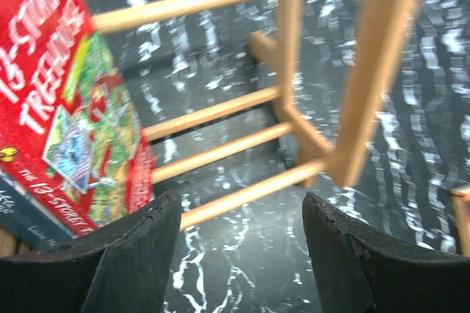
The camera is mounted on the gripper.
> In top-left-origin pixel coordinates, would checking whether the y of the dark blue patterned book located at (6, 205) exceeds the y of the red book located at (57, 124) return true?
yes
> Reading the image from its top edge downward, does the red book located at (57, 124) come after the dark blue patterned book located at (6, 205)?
no
